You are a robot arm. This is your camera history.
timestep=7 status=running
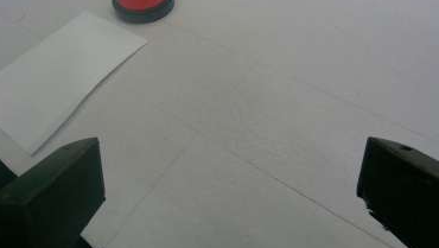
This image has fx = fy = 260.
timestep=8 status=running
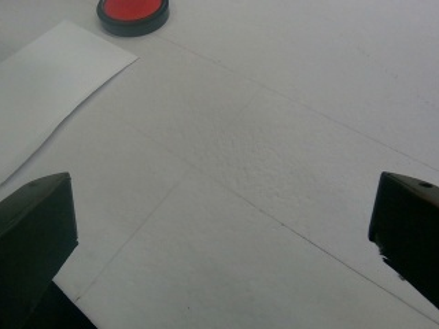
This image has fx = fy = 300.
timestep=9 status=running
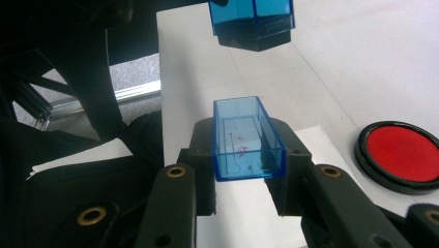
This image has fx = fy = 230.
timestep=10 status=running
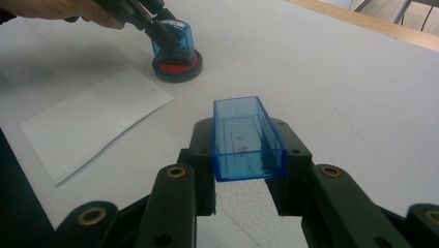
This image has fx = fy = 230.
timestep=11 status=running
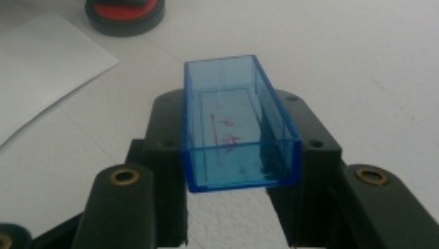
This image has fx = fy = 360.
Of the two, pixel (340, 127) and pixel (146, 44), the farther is pixel (146, 44).
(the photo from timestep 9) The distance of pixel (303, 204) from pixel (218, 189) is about 0.13 meters.
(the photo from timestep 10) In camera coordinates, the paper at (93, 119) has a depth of 0.26 meters.
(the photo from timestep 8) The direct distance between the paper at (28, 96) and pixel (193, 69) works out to 0.14 meters.
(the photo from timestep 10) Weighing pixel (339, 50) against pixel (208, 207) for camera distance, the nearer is pixel (208, 207).
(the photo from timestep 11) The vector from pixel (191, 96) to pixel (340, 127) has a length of 0.16 meters.
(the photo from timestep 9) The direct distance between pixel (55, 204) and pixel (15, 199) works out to 0.03 meters.
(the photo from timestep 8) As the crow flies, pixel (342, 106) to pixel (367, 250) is 0.11 meters.
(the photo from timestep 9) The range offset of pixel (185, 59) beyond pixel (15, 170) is 0.13 meters.
